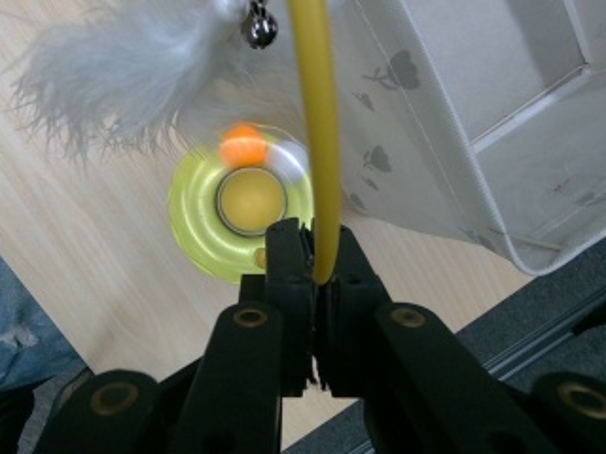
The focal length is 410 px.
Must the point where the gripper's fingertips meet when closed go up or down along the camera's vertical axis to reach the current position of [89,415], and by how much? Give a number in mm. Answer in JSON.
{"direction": "down", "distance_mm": 16}

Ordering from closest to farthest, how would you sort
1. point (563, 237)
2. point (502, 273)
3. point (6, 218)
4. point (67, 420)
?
point (67, 420) → point (563, 237) → point (6, 218) → point (502, 273)

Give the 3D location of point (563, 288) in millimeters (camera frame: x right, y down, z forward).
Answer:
(738, 175, 1231)

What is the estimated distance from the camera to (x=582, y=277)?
1.240 metres

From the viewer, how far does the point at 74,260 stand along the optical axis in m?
0.337

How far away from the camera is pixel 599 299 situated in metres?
1.262

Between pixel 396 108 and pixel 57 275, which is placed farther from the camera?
pixel 57 275

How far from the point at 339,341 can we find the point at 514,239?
0.202 metres

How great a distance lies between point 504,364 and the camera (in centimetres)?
122.2

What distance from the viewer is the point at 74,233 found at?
0.334 metres

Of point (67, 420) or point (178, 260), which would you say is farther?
point (178, 260)

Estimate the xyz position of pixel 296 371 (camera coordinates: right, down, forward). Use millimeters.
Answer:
(-2, 30, 85)

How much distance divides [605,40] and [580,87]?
42mm

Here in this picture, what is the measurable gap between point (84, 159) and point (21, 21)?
116 millimetres

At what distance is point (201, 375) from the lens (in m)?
0.059

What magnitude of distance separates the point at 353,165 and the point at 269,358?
10.52 inches

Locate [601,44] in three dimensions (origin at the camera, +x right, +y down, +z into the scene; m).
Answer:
(0.274, -0.169, 0.403)

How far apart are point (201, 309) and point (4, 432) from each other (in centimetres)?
37.2

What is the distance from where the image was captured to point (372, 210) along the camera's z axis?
354 mm

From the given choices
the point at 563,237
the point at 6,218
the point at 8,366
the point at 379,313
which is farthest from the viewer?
the point at 8,366

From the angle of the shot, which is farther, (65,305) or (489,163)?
(489,163)

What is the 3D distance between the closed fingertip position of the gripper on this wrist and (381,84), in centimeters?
13.4

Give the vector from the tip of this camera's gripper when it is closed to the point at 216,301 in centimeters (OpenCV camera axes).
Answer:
(-7.8, 6.0, 25.9)

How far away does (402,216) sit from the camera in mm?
300

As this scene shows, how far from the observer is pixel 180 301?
0.363 meters

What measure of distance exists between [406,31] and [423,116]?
0.040 m

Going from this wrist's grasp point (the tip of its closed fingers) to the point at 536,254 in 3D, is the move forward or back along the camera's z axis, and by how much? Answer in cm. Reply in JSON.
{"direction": "forward", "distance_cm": 11.1}
